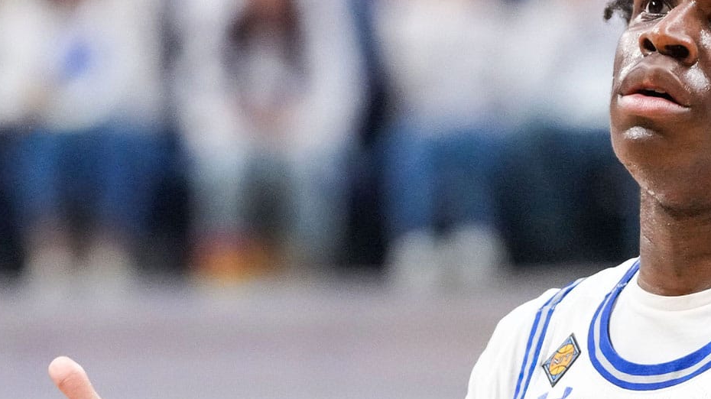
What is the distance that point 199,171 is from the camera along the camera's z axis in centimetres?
1587

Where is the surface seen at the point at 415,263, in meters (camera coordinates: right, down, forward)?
(0.27, 0.29, 15.82)

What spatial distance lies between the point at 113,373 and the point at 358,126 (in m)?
1.70

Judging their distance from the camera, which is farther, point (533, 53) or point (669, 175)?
point (533, 53)

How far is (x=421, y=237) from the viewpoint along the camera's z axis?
622 inches

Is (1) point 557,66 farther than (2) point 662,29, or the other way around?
(1) point 557,66

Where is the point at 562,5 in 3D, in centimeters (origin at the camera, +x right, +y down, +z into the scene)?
(96, -90, 1618)

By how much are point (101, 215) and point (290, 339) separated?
1.03 metres

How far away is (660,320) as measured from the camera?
6.25 m

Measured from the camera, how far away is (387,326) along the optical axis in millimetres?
15801

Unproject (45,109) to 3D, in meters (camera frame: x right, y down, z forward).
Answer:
(-1.43, -0.41, 16.07)

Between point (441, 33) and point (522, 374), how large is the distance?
9.68 meters

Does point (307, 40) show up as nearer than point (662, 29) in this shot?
No

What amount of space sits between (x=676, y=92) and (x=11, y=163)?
10037 mm

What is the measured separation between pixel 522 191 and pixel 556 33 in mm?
838

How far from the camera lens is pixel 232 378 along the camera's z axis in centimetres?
1581

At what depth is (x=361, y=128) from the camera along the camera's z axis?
1638 centimetres

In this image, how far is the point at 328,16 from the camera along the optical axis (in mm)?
16124

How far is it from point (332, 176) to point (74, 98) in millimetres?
1235

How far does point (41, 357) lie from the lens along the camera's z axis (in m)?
15.8

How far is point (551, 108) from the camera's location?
15.8 meters
